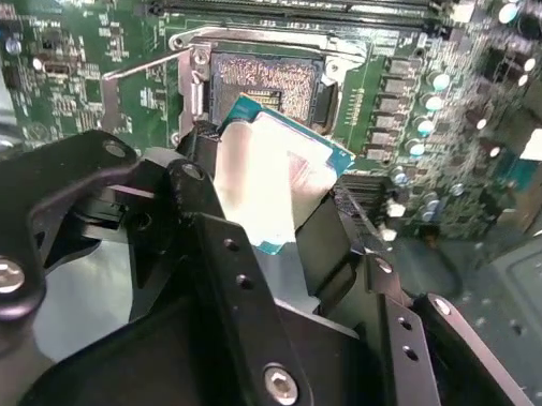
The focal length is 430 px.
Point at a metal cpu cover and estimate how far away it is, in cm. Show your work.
Pixel: (326, 63)
Edges: (178, 80), (344, 79)
Size in the image = √((344 - 178)² + (80 - 79)²) = 166 px
Physical size ≈ 8.8 cm
Depth = focal length × physical size / size in the image = 430 × 8.8 / 166 = 22.8 cm
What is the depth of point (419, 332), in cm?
9.3
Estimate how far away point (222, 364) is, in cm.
6.5
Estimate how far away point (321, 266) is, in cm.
13.3
